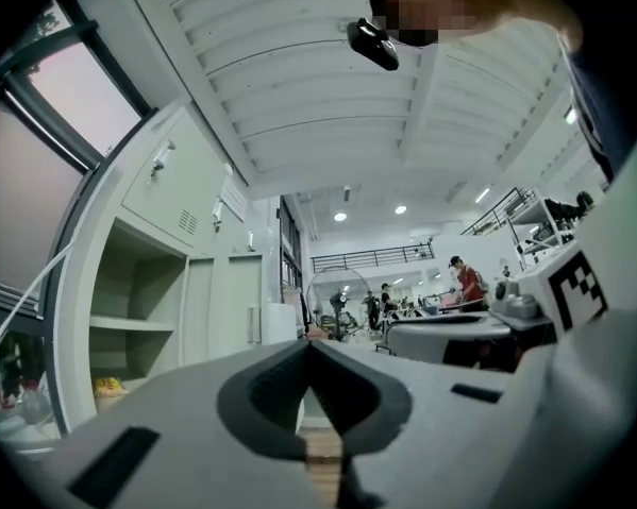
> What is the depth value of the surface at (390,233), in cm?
Approximately 577.7cm
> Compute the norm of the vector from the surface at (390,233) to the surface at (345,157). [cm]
Approximately 473.0cm
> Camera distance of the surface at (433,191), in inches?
Approximately 173.7in
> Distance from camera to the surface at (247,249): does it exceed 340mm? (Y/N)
Y
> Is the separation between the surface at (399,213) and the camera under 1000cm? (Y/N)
Y
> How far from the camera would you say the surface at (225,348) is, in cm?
Approximately 33.5cm
